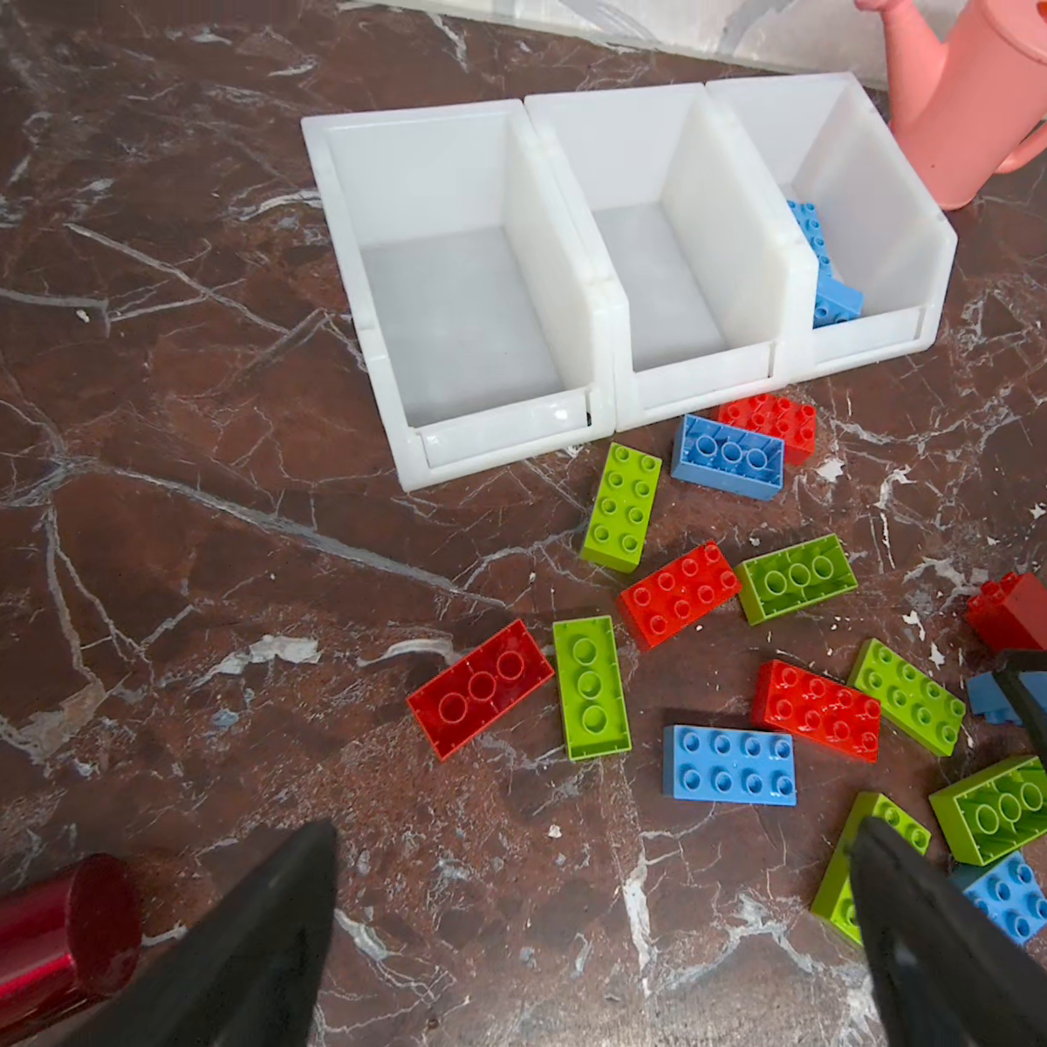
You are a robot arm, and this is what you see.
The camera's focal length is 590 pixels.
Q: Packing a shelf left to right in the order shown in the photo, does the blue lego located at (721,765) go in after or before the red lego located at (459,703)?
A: after
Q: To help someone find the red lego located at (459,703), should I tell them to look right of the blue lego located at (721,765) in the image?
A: no
